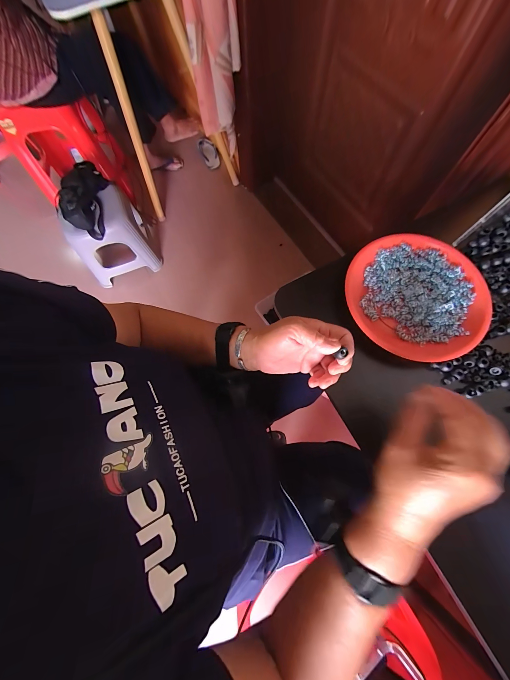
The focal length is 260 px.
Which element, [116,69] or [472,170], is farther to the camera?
[116,69]

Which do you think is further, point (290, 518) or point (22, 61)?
point (22, 61)

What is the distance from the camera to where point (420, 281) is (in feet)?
1.28

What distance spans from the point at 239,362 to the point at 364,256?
0.25m

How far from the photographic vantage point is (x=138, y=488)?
19.9 cm

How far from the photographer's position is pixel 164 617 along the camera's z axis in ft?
0.54

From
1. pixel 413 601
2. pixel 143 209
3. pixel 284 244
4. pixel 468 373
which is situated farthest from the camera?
pixel 284 244

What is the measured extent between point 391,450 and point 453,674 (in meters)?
0.85

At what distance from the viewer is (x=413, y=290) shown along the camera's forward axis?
384 millimetres

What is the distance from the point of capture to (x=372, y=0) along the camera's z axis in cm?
65.8

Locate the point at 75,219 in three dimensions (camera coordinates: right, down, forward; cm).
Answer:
(-66.4, -44.5, 95.3)

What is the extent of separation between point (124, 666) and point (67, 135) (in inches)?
58.64

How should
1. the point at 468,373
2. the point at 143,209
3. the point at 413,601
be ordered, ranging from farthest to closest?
the point at 143,209 > the point at 413,601 > the point at 468,373

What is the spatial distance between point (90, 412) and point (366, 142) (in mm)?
1386

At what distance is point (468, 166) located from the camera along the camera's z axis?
0.50 meters

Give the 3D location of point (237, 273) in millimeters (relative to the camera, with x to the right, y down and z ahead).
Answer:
(-151, -568, 2193)

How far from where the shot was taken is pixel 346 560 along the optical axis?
0.24m

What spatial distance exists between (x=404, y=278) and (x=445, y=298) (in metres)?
0.06

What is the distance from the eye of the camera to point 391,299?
38.3cm

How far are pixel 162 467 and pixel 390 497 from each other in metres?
0.20

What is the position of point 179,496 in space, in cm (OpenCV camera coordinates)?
(-6.2, 13.0, 21.4)

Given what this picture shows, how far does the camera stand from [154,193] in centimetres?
119.8

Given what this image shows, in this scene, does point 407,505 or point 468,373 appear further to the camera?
point 468,373
